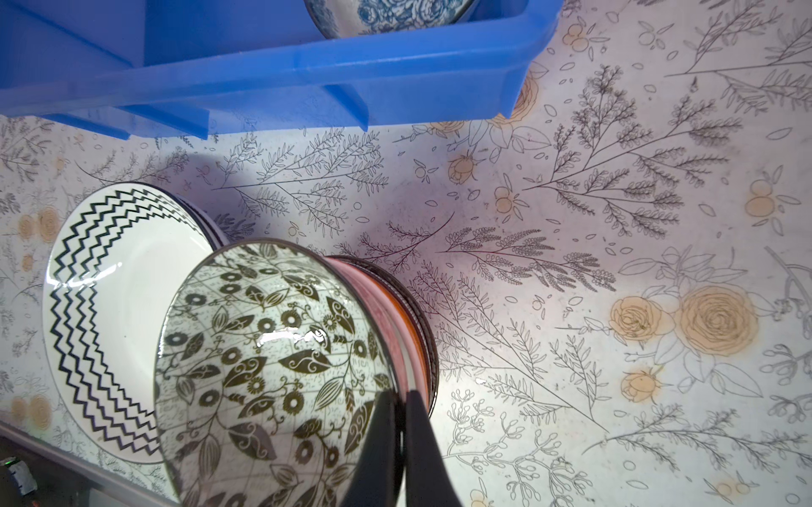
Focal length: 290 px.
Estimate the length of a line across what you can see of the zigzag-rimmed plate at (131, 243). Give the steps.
Actual span ≈ 20.2 cm
Edges: (86, 433), (150, 186)
Span in pixels = sqrt((150 - 86)^2 + (433 - 186)^2) = 255 px
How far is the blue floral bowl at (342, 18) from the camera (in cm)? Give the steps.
Actual span ≈ 8.8 cm
Edges: (313, 19), (465, 19)
Span in pixels = 465 - 313 = 152 px
Distance from the camera = focal length * actual span / span in pixels = 290 * 8.8 / 152 = 16.8 cm
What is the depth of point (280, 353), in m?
0.16
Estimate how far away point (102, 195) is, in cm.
22.9
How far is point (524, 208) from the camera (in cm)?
19.6
